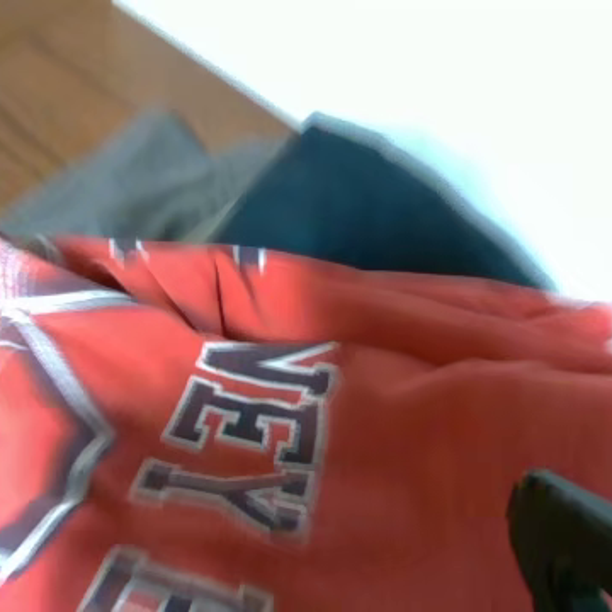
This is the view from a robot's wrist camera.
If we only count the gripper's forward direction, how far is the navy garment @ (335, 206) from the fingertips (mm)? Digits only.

199

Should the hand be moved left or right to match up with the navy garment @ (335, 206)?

right

